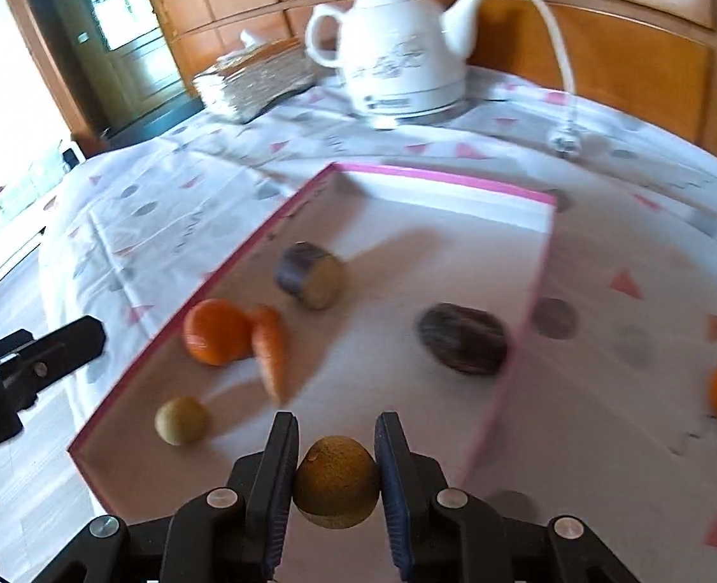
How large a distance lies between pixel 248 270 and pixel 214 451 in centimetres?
13.0

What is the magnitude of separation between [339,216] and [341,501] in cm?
24.3

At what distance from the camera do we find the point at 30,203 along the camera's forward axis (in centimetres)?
168.6

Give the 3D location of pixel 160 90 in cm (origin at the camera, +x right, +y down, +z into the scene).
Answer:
(-212.5, -226.5, 349.1)

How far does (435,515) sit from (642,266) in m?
0.245

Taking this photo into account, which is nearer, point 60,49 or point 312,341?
point 312,341

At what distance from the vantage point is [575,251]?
24.0 centimetres

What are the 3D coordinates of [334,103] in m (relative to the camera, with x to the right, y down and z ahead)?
(-0.031, -0.270, 0.515)

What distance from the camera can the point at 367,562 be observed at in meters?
0.137

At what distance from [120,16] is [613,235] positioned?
4.610 m

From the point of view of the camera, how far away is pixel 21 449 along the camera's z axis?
0.797 metres

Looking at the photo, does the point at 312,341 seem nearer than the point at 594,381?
No

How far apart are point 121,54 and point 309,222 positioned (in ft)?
14.307

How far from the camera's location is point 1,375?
0.085m

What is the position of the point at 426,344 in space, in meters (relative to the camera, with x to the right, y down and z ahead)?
(0.033, 0.025, 0.186)

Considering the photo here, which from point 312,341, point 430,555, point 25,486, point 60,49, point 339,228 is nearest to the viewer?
point 430,555

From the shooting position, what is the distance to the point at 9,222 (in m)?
1.640

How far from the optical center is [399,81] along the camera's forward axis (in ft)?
1.251

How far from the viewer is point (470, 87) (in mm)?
439

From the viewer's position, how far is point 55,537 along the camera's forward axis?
1.987 ft

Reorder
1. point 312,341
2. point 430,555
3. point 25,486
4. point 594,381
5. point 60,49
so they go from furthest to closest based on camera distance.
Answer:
1. point 60,49
2. point 25,486
3. point 312,341
4. point 594,381
5. point 430,555

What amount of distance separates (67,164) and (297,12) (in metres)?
1.852
